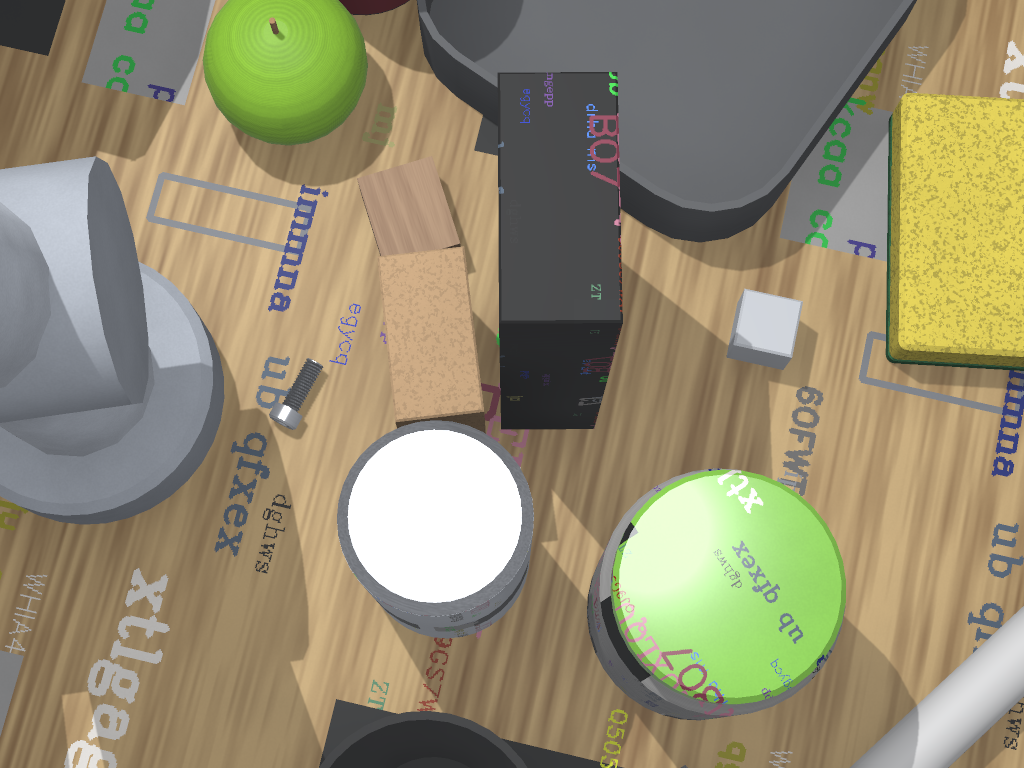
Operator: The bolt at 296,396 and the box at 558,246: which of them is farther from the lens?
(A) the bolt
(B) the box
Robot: A
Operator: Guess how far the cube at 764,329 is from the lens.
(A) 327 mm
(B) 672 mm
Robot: B
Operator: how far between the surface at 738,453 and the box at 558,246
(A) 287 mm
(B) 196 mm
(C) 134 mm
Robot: B
